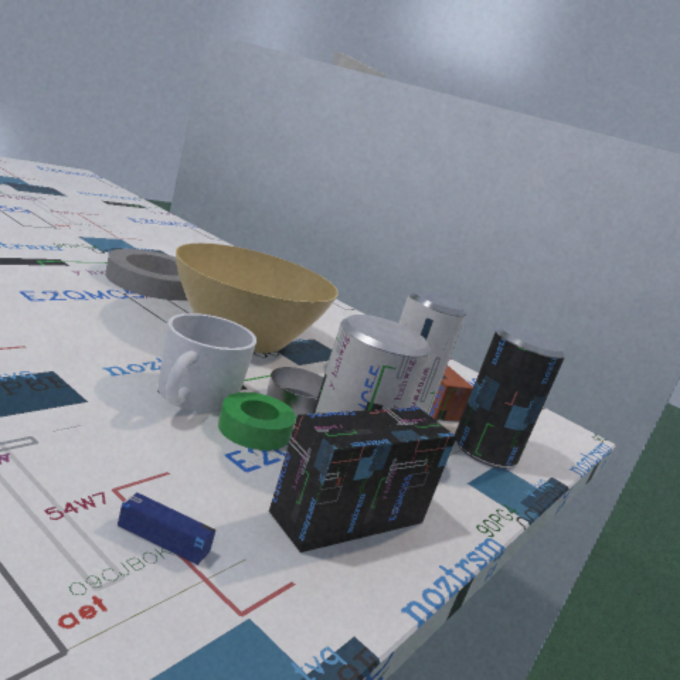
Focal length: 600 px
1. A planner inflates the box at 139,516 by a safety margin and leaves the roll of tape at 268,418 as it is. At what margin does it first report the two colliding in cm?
~11.6 centimeters
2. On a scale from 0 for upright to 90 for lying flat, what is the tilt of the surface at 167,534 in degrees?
~1°
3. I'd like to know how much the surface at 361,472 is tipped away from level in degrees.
~90°
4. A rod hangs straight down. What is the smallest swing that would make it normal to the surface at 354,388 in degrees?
~90°
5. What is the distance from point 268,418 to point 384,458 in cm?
~15.6 centimeters
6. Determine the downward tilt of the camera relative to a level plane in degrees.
~18°
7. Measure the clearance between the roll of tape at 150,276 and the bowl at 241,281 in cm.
~3.4 centimeters
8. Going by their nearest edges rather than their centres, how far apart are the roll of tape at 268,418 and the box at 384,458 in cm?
~6.8 centimeters
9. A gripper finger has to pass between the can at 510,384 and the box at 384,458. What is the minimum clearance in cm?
~12.4 centimeters
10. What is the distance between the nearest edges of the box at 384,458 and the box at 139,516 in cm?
~5.2 centimeters
